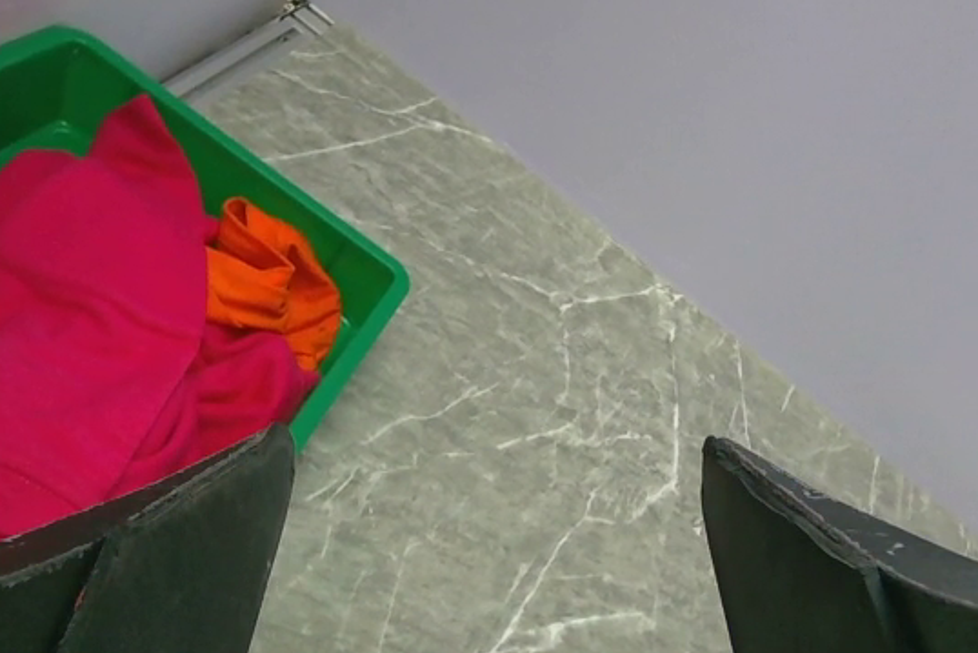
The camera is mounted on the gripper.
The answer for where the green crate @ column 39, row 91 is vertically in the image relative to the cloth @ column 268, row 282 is up.
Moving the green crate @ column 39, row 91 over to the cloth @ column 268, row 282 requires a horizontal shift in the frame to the right.
